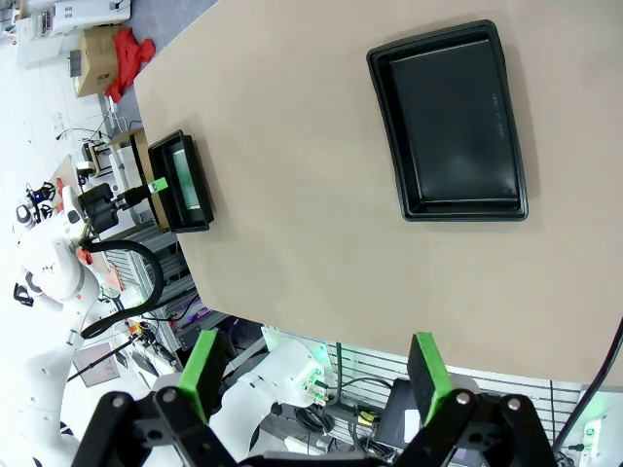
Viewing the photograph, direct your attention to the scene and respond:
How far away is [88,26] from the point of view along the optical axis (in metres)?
1.903

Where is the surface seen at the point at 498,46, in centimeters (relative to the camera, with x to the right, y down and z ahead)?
(16.3, -17.1, 23.7)

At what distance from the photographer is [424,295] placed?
43.0 centimetres

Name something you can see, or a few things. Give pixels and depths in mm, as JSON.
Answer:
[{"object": "tray", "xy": [450, 121], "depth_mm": 324}]

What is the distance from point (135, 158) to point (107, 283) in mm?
886

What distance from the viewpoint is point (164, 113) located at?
0.643 m

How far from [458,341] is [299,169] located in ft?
1.058

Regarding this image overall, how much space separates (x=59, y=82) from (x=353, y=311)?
11.351 feet

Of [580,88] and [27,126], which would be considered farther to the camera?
[27,126]

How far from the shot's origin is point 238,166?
56.0 centimetres

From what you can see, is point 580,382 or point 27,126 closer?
point 580,382

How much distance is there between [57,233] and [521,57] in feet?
2.503

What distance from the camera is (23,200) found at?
89.68 inches

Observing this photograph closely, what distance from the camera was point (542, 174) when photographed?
28.5 cm

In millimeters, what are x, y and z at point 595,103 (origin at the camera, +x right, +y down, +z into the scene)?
(260, -128, 222)

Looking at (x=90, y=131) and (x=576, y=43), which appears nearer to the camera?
(x=576, y=43)

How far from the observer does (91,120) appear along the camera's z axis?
270.7cm

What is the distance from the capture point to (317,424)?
3.257 ft
